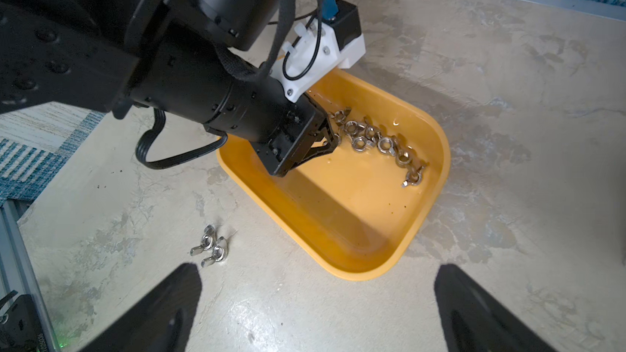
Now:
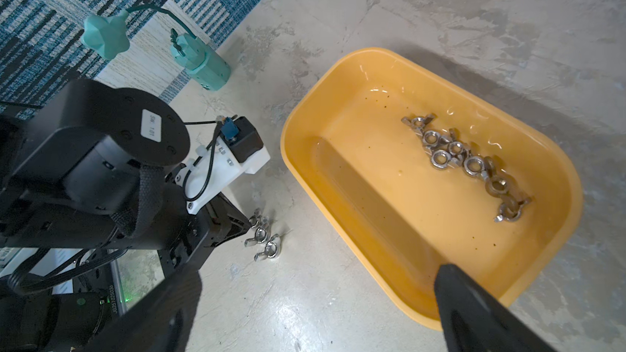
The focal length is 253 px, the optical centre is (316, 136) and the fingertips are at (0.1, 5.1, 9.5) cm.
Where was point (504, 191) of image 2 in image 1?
[408, 162]
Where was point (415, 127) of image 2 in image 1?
[338, 120]
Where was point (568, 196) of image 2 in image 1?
[442, 157]
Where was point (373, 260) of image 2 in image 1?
[310, 242]
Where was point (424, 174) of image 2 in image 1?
[348, 158]
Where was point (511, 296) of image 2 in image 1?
[407, 240]
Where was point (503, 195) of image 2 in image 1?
[407, 165]
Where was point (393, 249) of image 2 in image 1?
[328, 228]
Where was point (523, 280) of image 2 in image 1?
[414, 226]
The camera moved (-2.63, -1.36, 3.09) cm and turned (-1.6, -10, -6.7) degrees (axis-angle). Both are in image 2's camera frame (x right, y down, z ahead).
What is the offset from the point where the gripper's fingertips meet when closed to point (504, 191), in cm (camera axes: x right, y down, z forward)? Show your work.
Same point in image 1: (408, 162)
Lens distortion: small
Without the rotation = (408, 162) rotated by (1.6, 10, 6.7) degrees = (458, 171)
Shift in x = 458 − 504 = -46 px
Pixels from centre = 458 − 316 = 142 px
Depth = (focal length × move right − pixels from centre × move ahead) / shift = (253 × (-2.63) − 142 × 3.09) / (-46) = (-665.39 − 438.78) / (-46) = -1104.17 / (-46) = 24.0 cm
Right of the camera ≈ 18.0 cm
Down from the camera ≈ 4.9 cm
Offset = (right, down, depth) − fingertips = (18.0, 4.9, 24.0) − (0.1, 5.1, 9.5) = (17.9, -0.2, 14.5) cm
Would the fingertips close on that exact spot? no
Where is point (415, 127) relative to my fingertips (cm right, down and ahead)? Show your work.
Same point in image 1: (338, 120)
Lens distortion: small
Without the rotation = (338, 120) rotated by (1.6, 10, 6.7) degrees = (386, 118)
Shift in x = 386 − 415 = -29 px
Pixels from centre = 386 − 316 = 70 px
Depth = (focal length × move right − pixels from centre × move ahead) / shift = (253 × (-2.63) − 70 × 3.09) / (-29) = (-665.39 − 216.3) / (-29) = -881.69 / (-29) = 30.4 cm
Right of the camera = (x − centre x) × depth / focal length = (415 − 316) × 30.4 / 253 = 11.9 cm
Down from the camera = (y − centre y) × depth / focal length = (127 − 136) × 30.4 / 253 = -1.1 cm
Offset = (right, down, depth) − fingertips = (11.9, -1.1, 30.4) − (0.1, 5.1, 9.5) = (11.8, -6.2, 20.9) cm
Would the fingertips close on that exact spot? no
